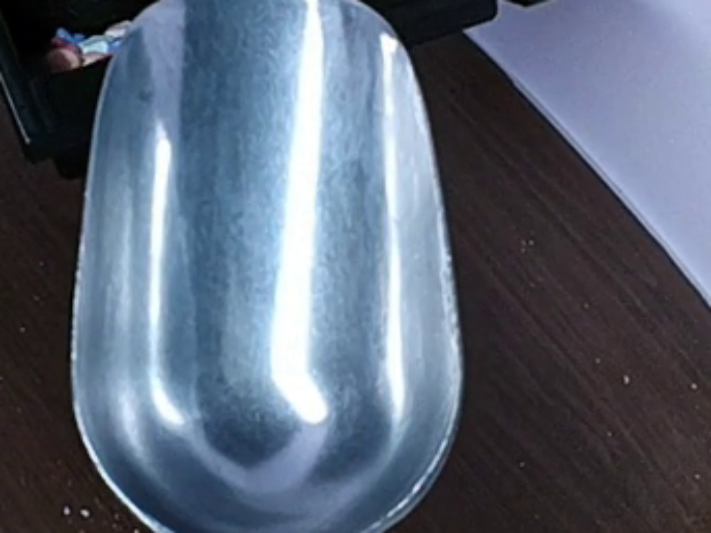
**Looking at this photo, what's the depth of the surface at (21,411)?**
About 35cm

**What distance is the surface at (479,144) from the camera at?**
About 60cm

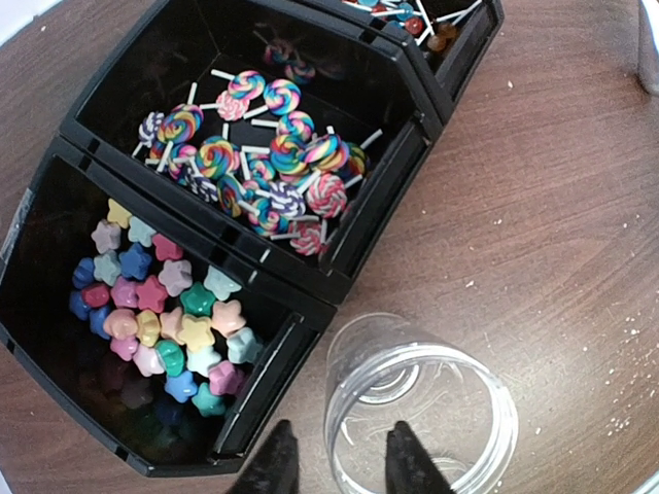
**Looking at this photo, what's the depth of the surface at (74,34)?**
About 22cm

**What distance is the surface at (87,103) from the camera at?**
About 14cm

